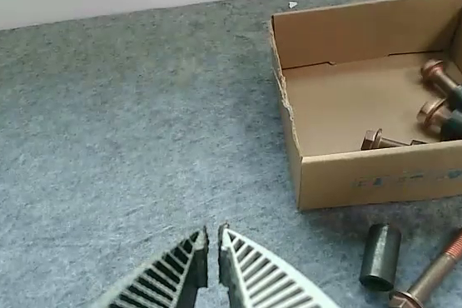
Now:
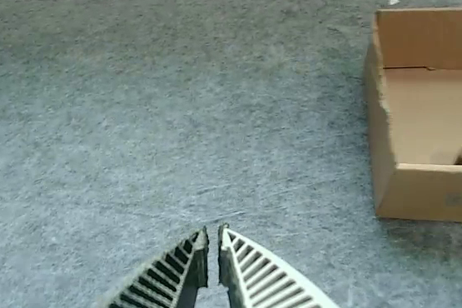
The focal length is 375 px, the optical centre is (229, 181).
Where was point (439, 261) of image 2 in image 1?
[358, 243]
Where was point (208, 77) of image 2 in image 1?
[124, 97]
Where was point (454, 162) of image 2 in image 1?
[360, 147]
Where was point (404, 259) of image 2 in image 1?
[327, 246]
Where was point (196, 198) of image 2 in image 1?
[124, 220]
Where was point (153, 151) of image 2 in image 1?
[75, 179]
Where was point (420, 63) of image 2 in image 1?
[322, 60]
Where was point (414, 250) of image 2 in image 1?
[336, 236]
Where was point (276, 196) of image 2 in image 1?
[203, 206]
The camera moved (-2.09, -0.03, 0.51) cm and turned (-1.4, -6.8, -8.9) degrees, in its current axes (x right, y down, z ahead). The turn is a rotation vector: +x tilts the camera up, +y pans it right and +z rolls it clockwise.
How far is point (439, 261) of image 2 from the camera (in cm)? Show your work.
In image 1: (358, 243)
Lens distortion: small
Corrected for the turn = (358, 243) rotated by (1.4, 6.8, 8.9) degrees = (398, 260)
Shift in x = 398 − 439 = -41 px
Pixels from centre = 398 − 229 = 169 px
Depth = (focal length × move right − pixels from centre × move ahead) ÷ shift = (375 × (-2.09) − 169 × 0.51) ÷ (-41) = (-783.75 − 86.19) ÷ (-41) = -869.94 ÷ (-41) = 21.2 cm
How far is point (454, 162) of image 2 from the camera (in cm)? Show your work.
In image 1: (360, 147)
Lens distortion: small
Corrected for the turn = (360, 147) rotated by (1.4, 6.8, 8.9) degrees = (417, 161)
Shift in x = 417 − 454 = -37 px
Pixels from centre = 417 − 229 = 188 px
Depth = (focal length × move right − pixels from centre × move ahead) ÷ shift = (375 × (-2.09) − 188 × 0.51) ÷ (-37) = (-783.75 − 95.88) ÷ (-37) = -879.63 ÷ (-37) = 23.8 cm
